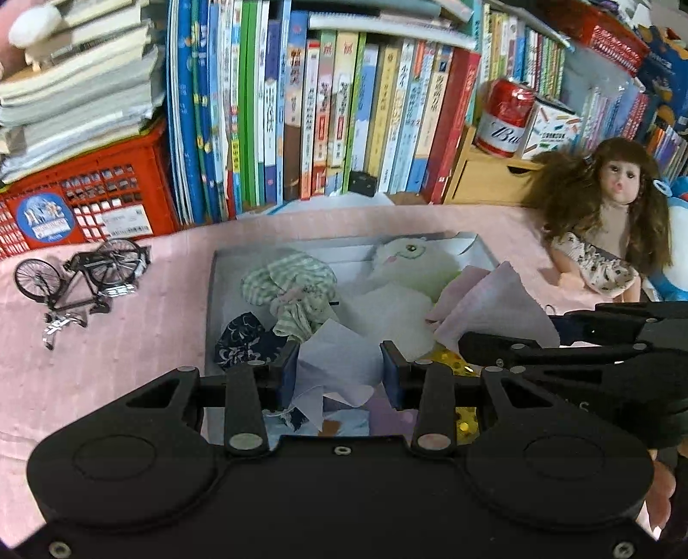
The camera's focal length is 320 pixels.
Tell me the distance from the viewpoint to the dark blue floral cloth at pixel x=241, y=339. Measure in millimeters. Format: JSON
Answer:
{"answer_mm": 240}
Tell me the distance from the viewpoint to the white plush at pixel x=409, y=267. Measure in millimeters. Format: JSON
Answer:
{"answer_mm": 305}
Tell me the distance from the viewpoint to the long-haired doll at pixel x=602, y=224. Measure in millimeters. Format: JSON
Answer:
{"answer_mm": 346}
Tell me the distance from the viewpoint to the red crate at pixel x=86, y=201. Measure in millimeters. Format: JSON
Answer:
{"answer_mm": 277}
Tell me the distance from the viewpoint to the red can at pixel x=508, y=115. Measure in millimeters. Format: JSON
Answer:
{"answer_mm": 353}
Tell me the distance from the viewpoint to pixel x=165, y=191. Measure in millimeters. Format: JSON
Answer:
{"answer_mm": 311}
